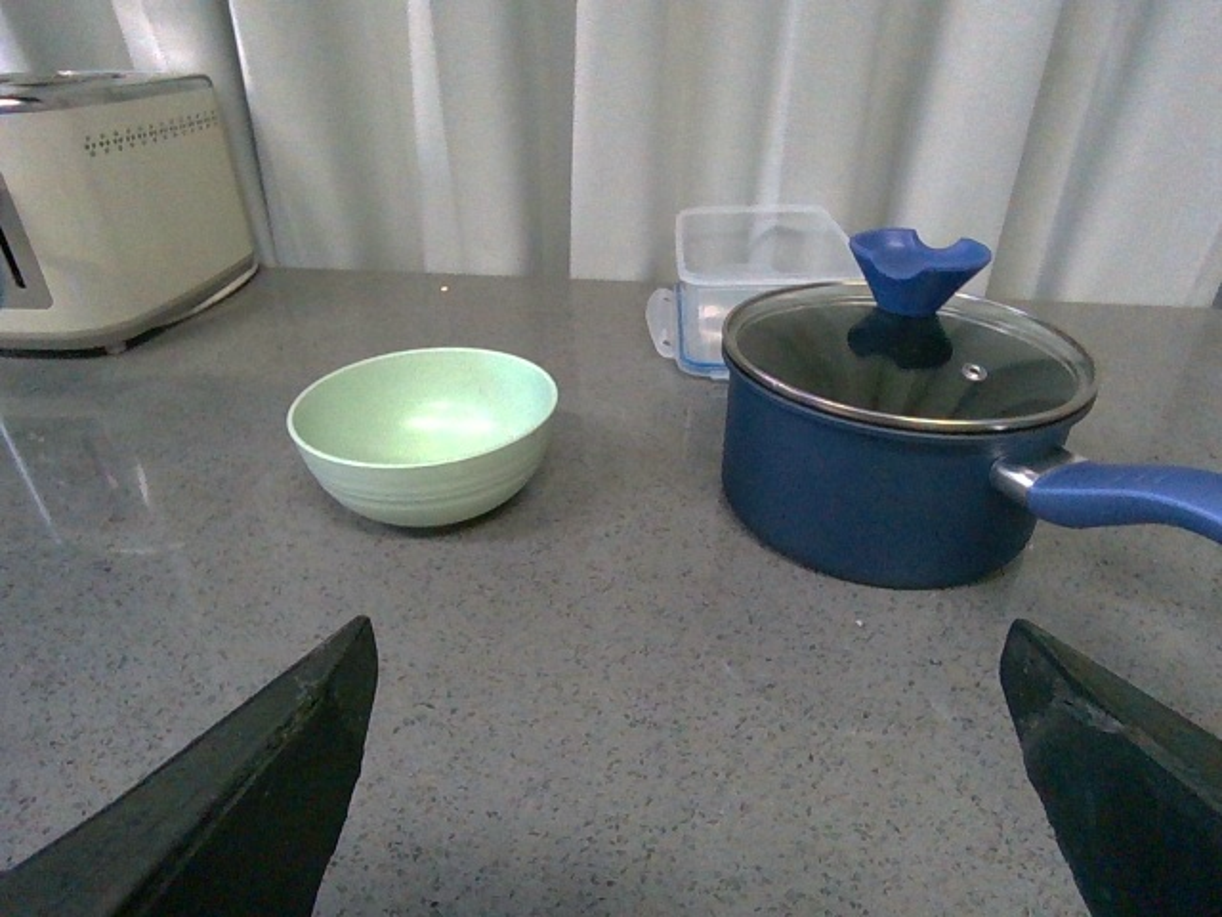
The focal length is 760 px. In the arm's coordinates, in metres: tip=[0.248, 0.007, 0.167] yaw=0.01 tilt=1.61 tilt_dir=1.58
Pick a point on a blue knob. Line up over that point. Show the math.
Blue knob: at (917, 268)
Where the gripper would land: below the picture
Error right in the picture ≈ 0.123 m
Error up in the picture ≈ 0.251 m
Picture right, in the arm's axes = (cos(yaw), sin(yaw)) = (cos(0.01), sin(0.01)) = (1.000, 0.010)
Picture up, in the arm's axes = (-sin(yaw), cos(yaw)) = (-0.010, 1.000)
Move = error right × picture right + error up × picture up = 0.123 × (1.000, 0.010) + 0.251 × (-0.010, 1.000) = (0.120, 0.252) m
Target = tip + move = (0.248, 0.007) + (0.120, 0.252) = (0.368, 0.259) m
Distance to move = √(0.120² + 0.252²) = 0.279 m
Lined up already (within 0.02 m)? 0.279 ≥ 0.02, so no
